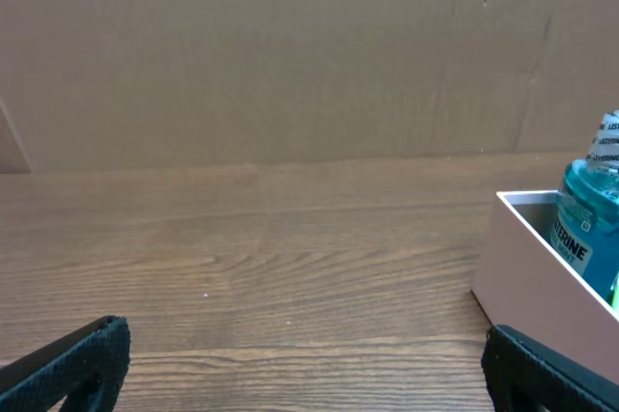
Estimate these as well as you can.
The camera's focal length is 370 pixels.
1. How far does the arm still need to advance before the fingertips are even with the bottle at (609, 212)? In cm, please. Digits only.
12.9
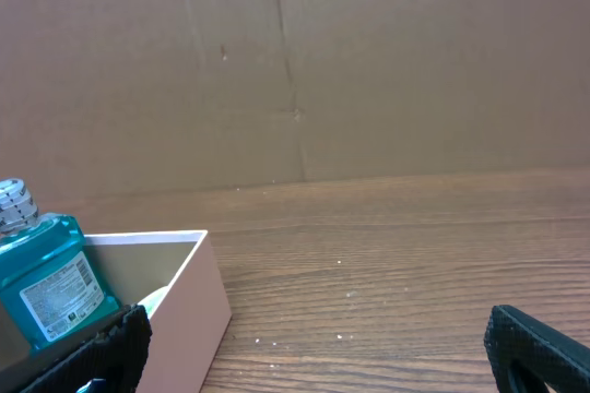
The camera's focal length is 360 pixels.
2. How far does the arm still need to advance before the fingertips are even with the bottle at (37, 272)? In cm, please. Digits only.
15.8
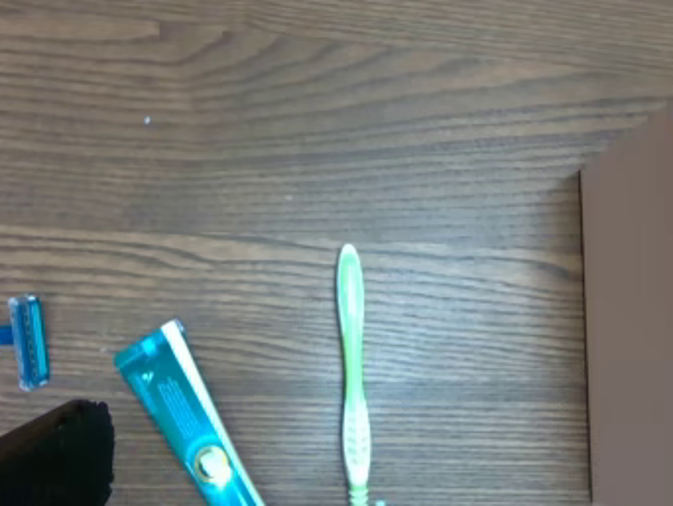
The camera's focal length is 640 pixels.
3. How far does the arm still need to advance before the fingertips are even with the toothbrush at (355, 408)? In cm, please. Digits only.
16.7
